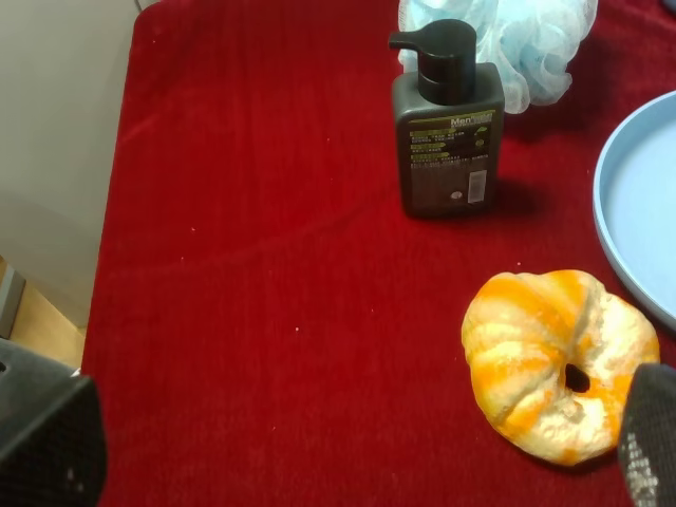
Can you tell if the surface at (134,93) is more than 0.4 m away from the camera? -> Yes
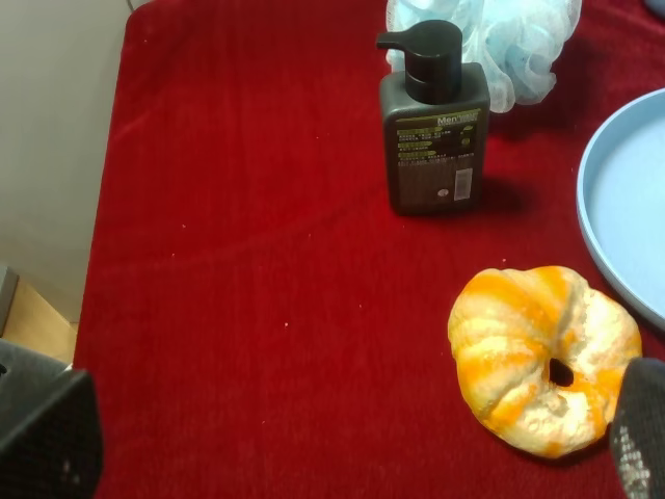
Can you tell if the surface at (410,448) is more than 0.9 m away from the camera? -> No
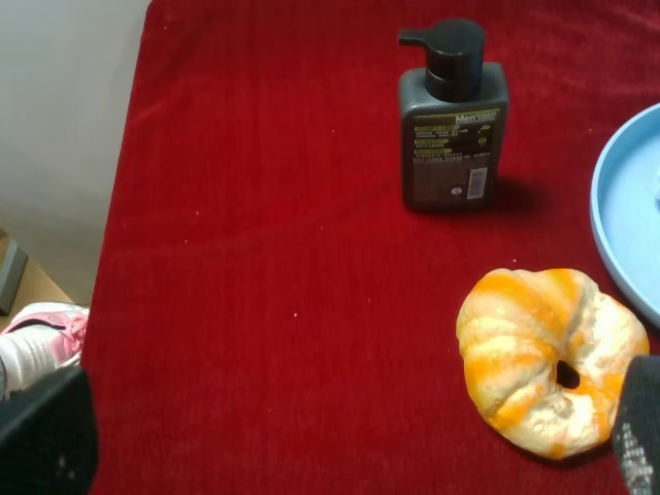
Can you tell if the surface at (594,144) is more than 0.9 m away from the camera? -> No
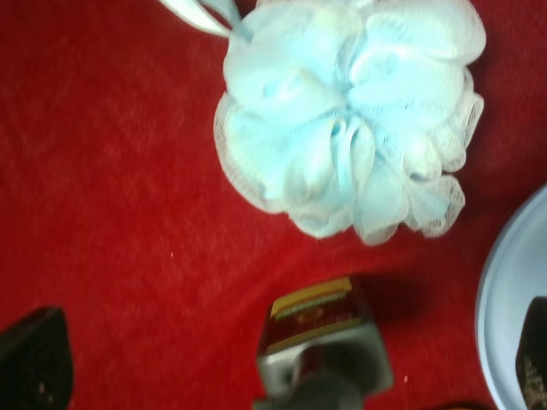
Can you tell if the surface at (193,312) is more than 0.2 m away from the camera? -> Yes
